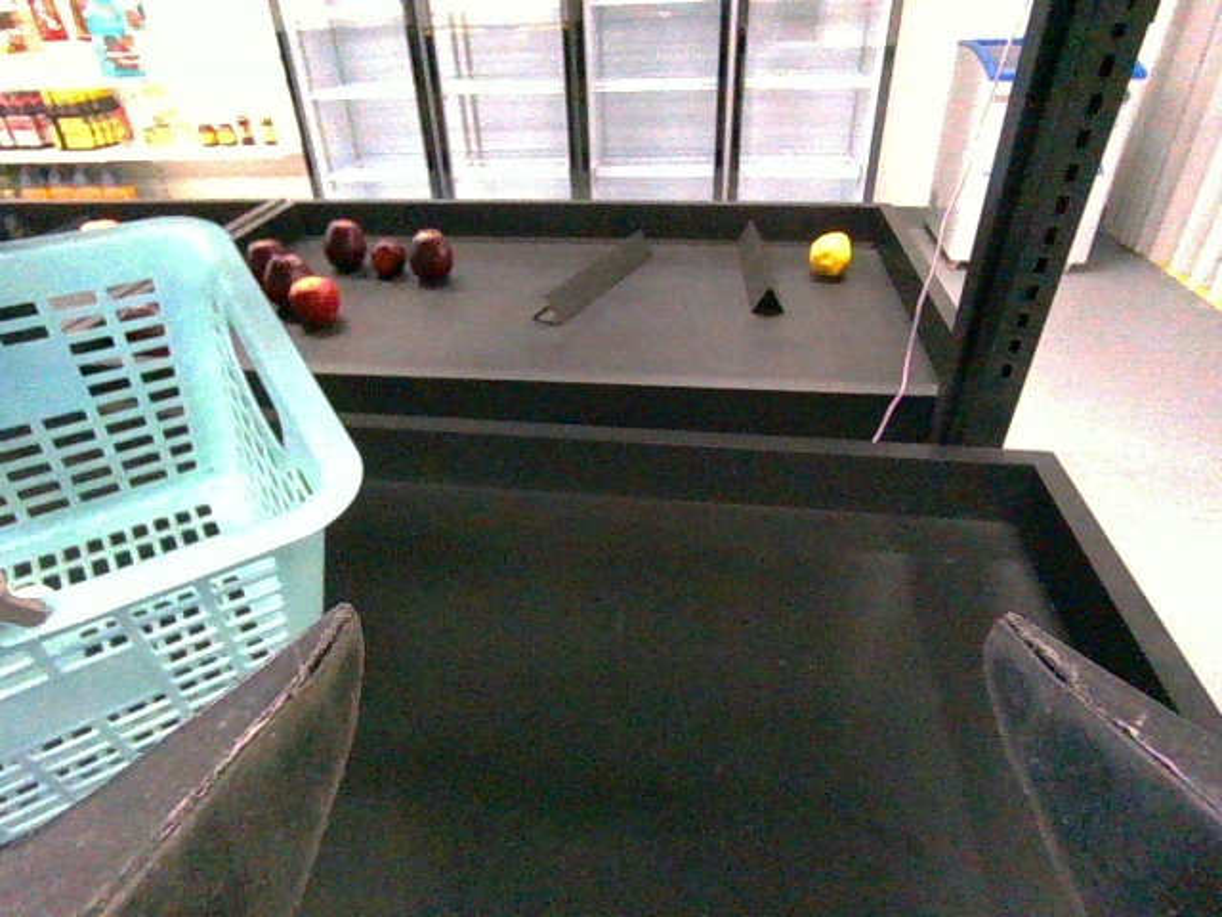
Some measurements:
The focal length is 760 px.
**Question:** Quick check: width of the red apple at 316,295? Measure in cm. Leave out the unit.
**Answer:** 7.1

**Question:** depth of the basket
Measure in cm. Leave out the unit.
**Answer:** 51.8

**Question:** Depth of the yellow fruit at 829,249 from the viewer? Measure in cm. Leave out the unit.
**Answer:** 125.2

